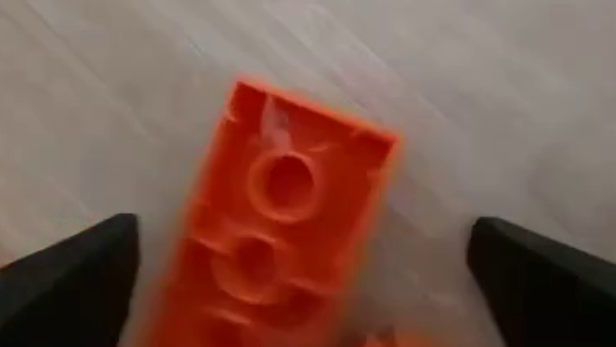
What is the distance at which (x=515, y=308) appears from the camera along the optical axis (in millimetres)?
99

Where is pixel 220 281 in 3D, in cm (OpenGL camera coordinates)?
(-1.6, -2.0, -9.9)

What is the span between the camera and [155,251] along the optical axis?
122 mm

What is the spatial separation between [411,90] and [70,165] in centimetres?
8.2

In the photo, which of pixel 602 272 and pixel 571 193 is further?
pixel 571 193

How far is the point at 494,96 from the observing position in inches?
4.47

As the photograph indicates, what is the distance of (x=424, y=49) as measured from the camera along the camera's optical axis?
0.375 feet

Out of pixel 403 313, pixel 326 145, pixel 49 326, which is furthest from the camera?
pixel 403 313

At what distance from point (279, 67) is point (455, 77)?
3.8 centimetres

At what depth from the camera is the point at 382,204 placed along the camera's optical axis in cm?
11.7

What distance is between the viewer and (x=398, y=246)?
4.61 inches

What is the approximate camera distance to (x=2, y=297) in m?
0.066

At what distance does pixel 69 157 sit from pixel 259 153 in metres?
0.055

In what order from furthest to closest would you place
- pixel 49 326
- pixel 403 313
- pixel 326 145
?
pixel 403 313 → pixel 326 145 → pixel 49 326

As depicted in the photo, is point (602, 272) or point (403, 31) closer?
point (602, 272)

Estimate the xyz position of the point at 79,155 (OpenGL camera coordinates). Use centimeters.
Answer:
(-5.5, 0.4, -12.3)

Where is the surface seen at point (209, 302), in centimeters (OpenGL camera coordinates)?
(-1.9, -2.5, -10.1)

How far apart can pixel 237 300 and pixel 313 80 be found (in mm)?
50

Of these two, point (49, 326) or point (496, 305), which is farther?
point (496, 305)

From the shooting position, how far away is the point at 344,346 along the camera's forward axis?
119mm

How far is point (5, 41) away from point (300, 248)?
0.091 meters

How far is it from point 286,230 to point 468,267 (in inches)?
1.68

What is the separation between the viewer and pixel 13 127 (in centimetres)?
12.5
